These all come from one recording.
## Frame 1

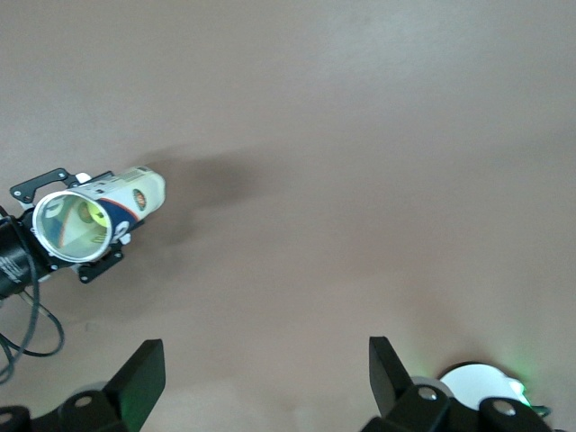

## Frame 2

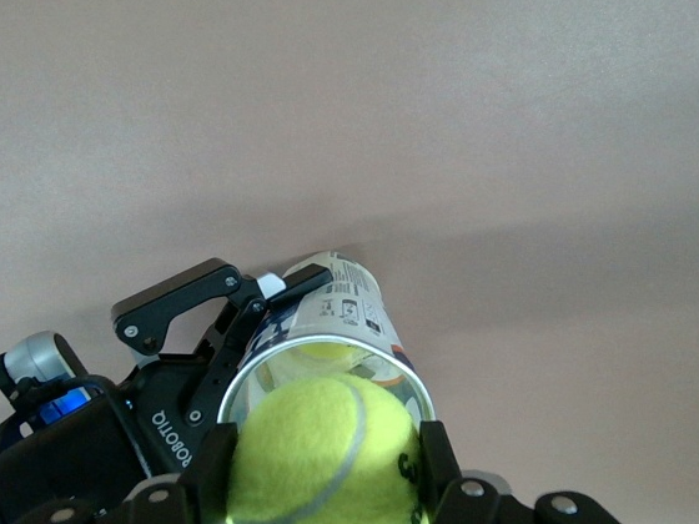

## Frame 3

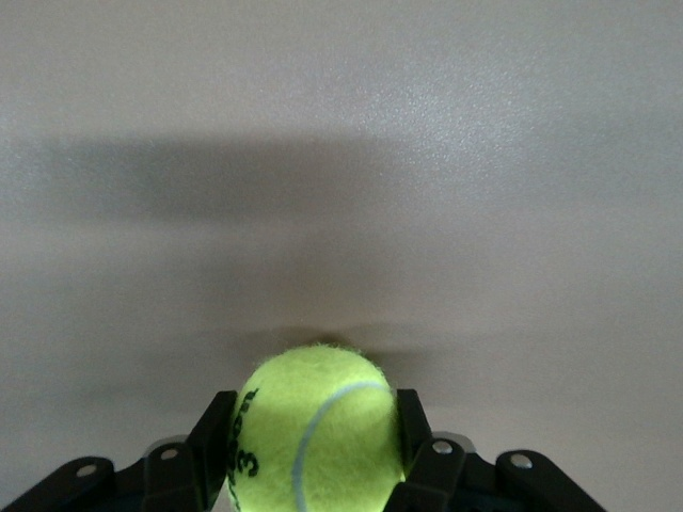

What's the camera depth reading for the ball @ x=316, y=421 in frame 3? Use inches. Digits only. 4.8
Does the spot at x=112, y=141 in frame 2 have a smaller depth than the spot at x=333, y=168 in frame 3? No
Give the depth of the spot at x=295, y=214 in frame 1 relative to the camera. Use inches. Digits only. 22.3
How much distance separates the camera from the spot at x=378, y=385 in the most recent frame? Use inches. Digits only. 5.5
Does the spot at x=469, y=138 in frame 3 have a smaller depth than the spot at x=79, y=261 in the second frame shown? Yes
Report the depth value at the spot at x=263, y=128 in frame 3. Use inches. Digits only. 6.0
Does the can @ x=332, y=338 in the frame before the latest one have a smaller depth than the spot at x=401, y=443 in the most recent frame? No
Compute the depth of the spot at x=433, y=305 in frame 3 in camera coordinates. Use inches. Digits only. 6.7
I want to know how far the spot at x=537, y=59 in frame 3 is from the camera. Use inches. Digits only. 5.8
